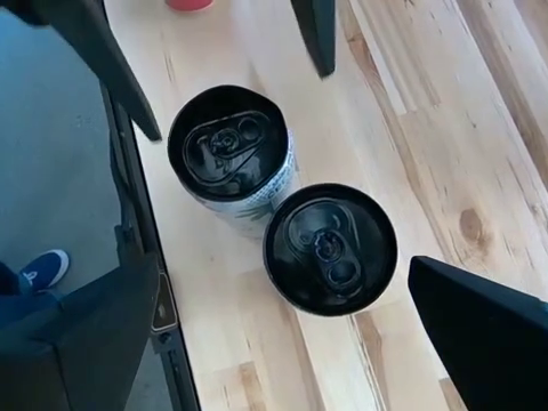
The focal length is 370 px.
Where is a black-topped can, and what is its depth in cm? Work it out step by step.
Location: (331, 250)
Edges: (264, 250), (396, 250)
Size in pixels = 396 - 264 = 132 px
Actual size: about 5.3 cm
Distance = focal length * actual size / size in pixels = 370 * 5.3 / 132 = 14.9 cm
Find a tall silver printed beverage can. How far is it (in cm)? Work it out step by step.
Location: (230, 140)
Edges: (200, 201), (273, 102)
Size in pixels = sqrt((273 - 200)^2 + (201 - 102)^2) = 123 px
Actual size: about 5.4 cm
Distance = focal length * actual size / size in pixels = 370 * 5.4 / 123 = 16.2 cm
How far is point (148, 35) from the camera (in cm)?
36.2
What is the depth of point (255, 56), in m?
0.344
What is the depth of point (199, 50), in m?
0.352
